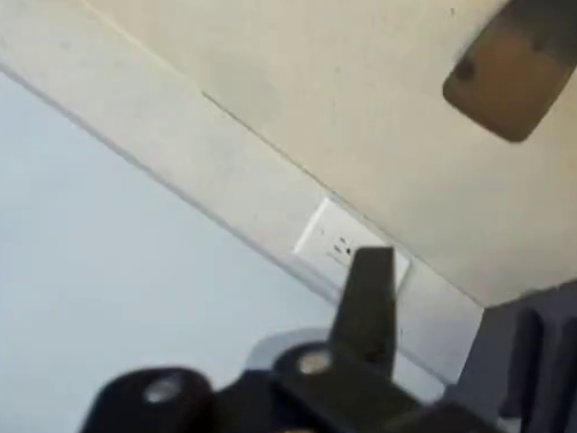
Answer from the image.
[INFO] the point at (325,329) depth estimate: 875 mm
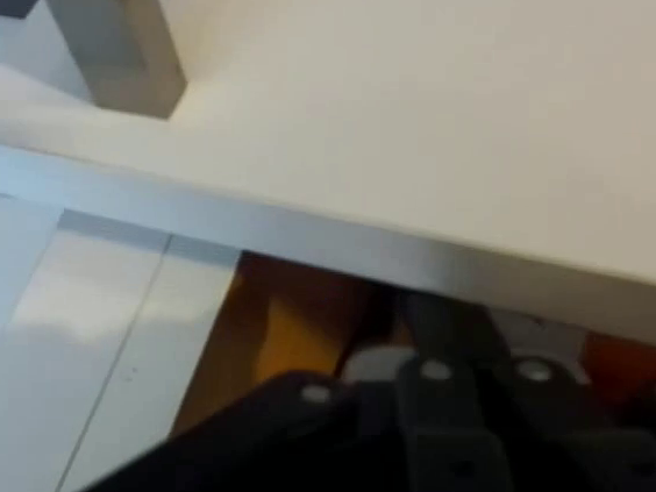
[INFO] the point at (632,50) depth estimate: 159 mm
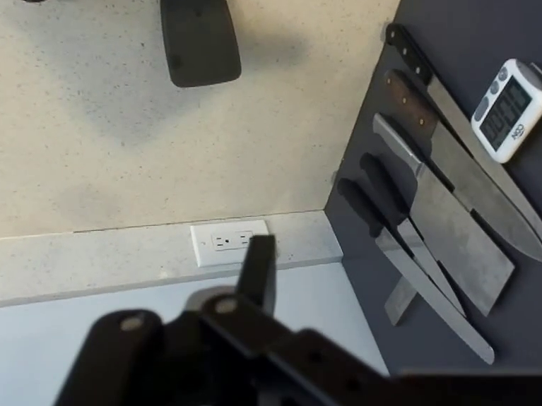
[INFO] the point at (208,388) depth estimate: 118 mm
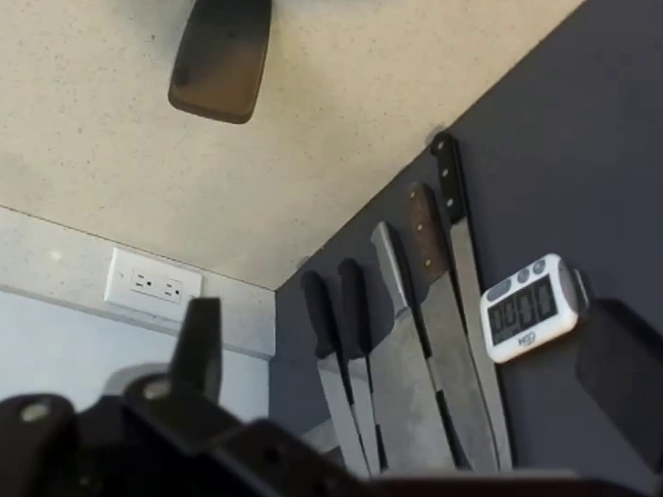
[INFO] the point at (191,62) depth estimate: 556 mm
